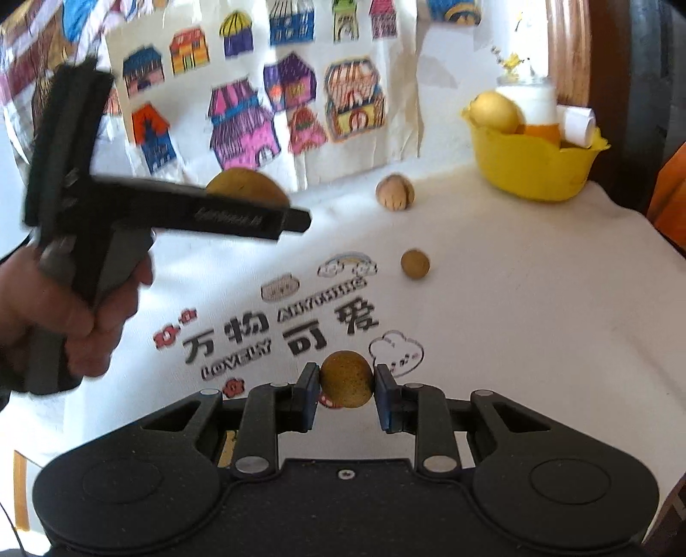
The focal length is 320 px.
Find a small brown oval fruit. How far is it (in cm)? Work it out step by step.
Pixel: (346, 379)
Edges: (346, 350), (346, 407)
Apparent span = 407 - 350 = 57 px
Real span: about 2.4 cm
Depth = focal length * real span / apparent span = 320 * 2.4 / 57 = 13.5 cm
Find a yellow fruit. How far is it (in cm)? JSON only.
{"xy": [494, 111], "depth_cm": 29.0}
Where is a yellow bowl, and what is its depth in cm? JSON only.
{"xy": [527, 167], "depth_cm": 31.1}
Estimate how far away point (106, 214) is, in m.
0.111
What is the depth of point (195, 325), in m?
0.287
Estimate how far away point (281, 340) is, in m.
0.262
